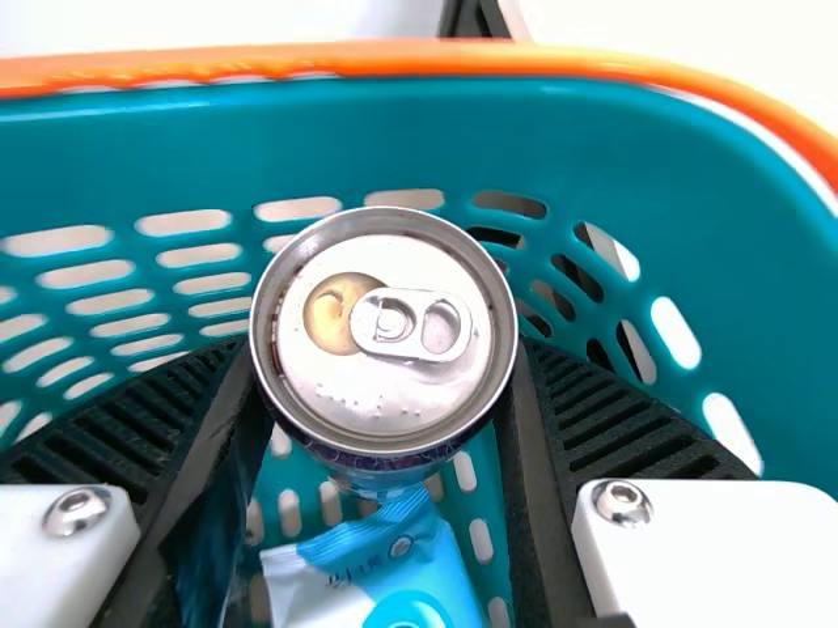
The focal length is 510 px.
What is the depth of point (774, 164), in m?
0.114
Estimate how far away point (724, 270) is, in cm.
12.6
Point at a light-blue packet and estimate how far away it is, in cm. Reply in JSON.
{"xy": [385, 569], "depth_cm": 20.9}
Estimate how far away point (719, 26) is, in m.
0.217
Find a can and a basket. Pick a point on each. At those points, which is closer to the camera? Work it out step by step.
Can: at (385, 321), depth ≈ 10.7 cm
Basket: at (152, 196), depth ≈ 13.9 cm
Comparison: 10.7 < 13.9
Closer: can
